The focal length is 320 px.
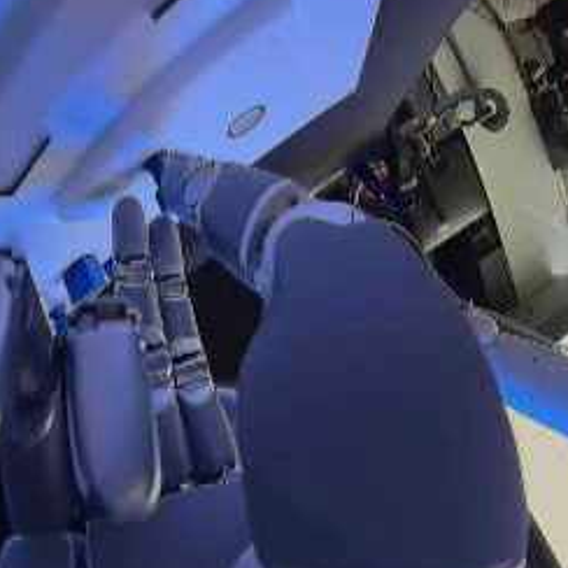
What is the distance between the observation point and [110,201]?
5.14 inches

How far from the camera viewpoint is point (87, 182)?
103 mm

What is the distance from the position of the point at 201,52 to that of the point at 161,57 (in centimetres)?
1.4

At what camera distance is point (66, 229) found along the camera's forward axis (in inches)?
4.94

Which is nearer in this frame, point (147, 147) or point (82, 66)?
point (82, 66)

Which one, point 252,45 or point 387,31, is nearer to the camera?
point 252,45

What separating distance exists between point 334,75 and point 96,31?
0.169 metres

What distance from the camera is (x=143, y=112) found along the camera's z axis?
0.309 ft

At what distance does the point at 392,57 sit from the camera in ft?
0.712

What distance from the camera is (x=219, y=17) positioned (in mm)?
81

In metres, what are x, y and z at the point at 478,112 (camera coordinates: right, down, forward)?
(0.951, -0.656, 1.282)

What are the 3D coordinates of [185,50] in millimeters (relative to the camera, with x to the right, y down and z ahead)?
(-30, -59, 85)

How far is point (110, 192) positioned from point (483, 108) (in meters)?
1.591

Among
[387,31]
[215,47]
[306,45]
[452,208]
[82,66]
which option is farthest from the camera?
[452,208]

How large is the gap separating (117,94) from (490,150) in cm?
280.4

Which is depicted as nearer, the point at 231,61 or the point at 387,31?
the point at 231,61

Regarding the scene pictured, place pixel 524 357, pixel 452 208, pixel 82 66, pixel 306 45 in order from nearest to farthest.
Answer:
pixel 82 66 → pixel 306 45 → pixel 524 357 → pixel 452 208

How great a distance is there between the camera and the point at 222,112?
0.130 m

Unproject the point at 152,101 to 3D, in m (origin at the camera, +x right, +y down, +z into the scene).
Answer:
(-0.043, -0.050, 0.092)

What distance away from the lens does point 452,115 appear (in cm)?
128.2

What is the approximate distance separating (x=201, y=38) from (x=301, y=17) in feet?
0.151

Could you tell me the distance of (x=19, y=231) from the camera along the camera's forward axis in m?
0.096
